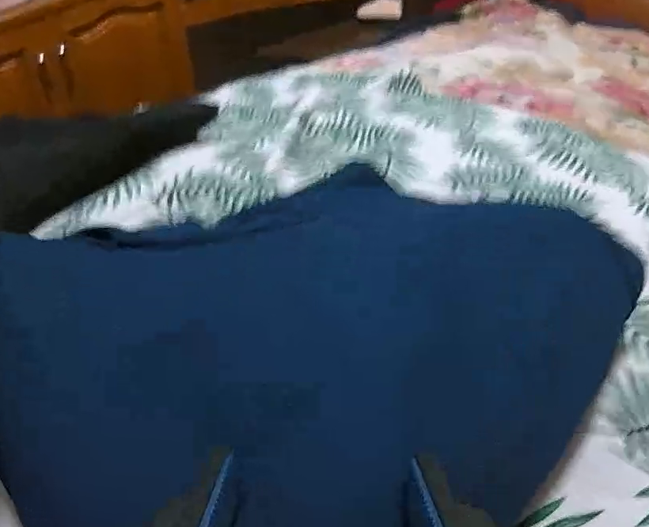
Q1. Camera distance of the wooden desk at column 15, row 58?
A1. Approximately 33.8 inches.

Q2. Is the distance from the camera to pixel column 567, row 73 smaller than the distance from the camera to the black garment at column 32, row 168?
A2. No.

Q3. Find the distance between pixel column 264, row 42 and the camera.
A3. Pixel column 264, row 42 sits about 58.3 inches away.

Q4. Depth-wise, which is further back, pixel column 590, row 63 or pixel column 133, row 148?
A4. Pixel column 590, row 63, by depth.

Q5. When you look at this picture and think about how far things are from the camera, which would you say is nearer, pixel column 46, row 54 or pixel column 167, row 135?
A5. Pixel column 167, row 135 is closer.

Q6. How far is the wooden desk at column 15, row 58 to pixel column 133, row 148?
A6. Estimated: 28.5 inches.

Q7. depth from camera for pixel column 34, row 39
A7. Roughly 34.5 inches from the viewpoint.

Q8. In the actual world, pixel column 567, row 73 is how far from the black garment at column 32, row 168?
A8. Best guess: 39.0 inches.

